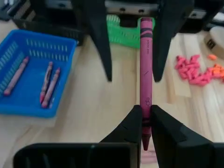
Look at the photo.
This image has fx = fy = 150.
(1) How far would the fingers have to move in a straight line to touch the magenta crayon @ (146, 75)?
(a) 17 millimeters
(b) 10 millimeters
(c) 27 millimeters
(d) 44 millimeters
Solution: (c)
